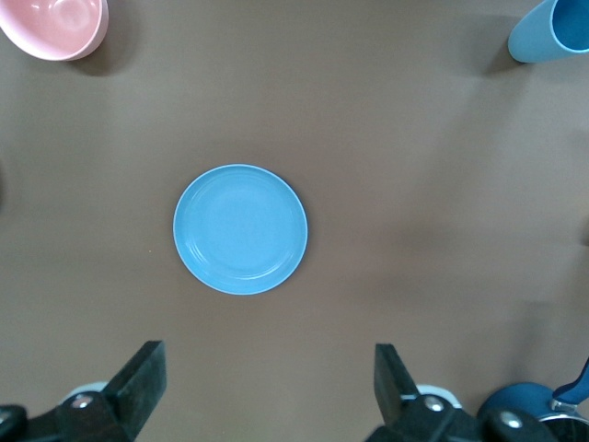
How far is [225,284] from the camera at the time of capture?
1.827 ft

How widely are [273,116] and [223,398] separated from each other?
47.7 centimetres

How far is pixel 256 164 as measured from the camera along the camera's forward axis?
0.527 meters

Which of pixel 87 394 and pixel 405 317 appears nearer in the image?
pixel 87 394

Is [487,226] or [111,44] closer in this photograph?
[111,44]

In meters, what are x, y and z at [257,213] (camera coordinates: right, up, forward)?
(-0.060, 0.014, 0.540)

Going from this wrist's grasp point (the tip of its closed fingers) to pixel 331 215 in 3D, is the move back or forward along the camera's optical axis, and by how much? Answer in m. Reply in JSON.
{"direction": "forward", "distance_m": 0.379}

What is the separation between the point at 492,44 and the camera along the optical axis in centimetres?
48.9

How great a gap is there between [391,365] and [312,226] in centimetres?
42.3

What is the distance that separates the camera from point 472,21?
0.484 m

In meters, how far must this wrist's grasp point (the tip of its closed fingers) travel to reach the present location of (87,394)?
0.077

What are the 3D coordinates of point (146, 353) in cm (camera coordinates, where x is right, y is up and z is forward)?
(-5.7, -5.0, 13.5)

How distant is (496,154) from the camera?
521 millimetres

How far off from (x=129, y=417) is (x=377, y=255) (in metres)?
0.475

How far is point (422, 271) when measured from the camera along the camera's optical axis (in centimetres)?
56.0

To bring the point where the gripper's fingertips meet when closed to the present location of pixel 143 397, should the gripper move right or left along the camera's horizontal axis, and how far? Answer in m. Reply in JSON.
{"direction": "left", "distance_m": 0.044}

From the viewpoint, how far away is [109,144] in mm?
523

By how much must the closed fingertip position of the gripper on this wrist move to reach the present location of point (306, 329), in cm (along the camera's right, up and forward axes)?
(2.6, -11.5, 41.9)

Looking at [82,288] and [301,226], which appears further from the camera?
[82,288]

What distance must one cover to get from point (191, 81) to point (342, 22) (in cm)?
22.5

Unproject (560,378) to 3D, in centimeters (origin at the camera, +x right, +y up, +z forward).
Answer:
(44.9, -26.6, 60.0)

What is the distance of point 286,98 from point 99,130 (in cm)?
27.8

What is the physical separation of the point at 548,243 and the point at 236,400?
22.42 inches

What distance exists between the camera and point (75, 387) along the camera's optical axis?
24.07 inches

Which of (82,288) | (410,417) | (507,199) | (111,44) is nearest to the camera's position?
(410,417)

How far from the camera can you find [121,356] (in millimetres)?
598

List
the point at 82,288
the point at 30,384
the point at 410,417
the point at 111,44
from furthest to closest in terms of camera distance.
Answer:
the point at 30,384 → the point at 82,288 → the point at 111,44 → the point at 410,417
